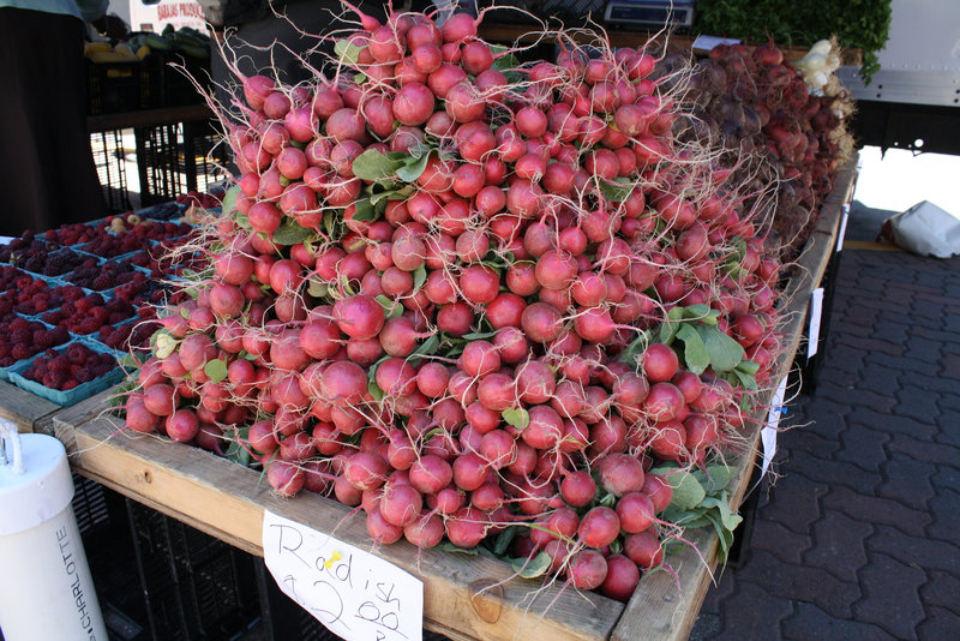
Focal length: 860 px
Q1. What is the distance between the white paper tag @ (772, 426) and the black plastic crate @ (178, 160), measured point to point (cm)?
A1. About 222.8 centimetres apart.

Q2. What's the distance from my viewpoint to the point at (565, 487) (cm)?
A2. The camera is 70.9 centimetres from the point at (565, 487).

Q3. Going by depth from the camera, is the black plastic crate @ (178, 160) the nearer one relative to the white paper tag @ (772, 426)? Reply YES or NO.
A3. NO

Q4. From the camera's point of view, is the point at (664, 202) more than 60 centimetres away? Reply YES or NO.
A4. YES

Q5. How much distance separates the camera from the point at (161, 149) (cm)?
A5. Somewhere near 253.3 centimetres.

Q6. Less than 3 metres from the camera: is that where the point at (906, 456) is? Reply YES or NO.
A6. YES

